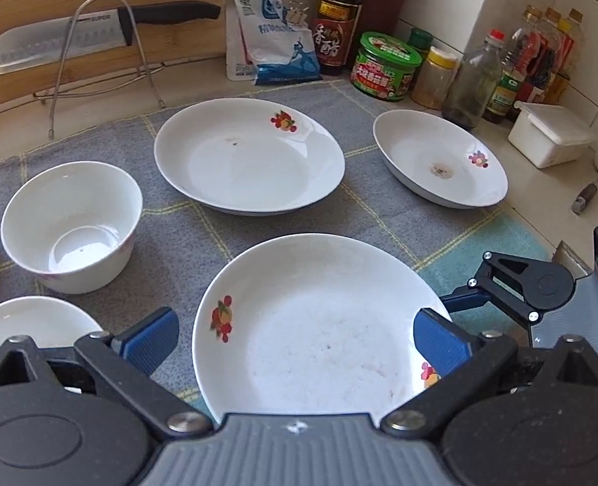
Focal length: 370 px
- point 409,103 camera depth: 57 cm.
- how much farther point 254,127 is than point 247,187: 6 cm.
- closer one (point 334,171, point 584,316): Point 584,316.
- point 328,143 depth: 38 cm.
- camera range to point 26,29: 27 cm.
